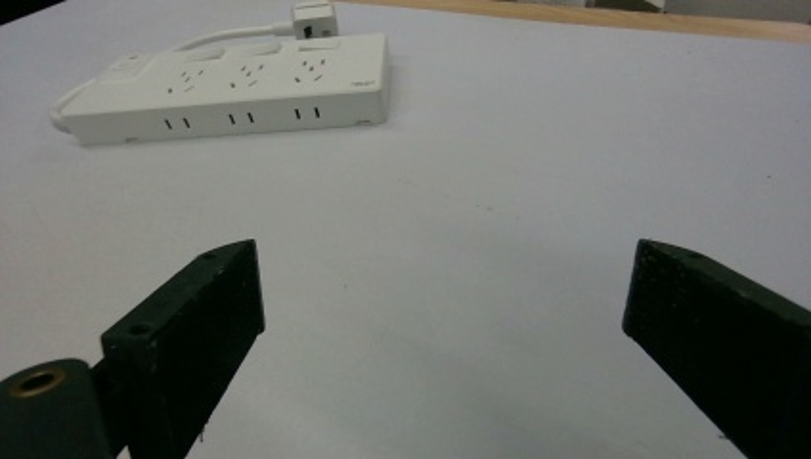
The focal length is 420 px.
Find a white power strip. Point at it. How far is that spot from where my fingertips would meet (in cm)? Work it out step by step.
Where the fingertips would meet: pixel (437, 253), depth ≈ 11.2 cm
White power strip: pixel (303, 83), depth ≈ 26.5 cm
Forward = object depth - fingertip depth = 26.5 - 11.2 = 15.3 cm
Right of the fingertips ≈ -7.4 cm
Down from the fingertips ≈ -10.0 cm
Total distance = √(forward² + right² + down²) = √(15.3² + (-7.4)² + (-10.0)²) = 19.7 cm
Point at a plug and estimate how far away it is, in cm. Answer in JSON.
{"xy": [314, 23], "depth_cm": 33.3}
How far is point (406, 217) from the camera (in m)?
0.209
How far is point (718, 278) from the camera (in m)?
0.074
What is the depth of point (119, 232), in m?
0.221
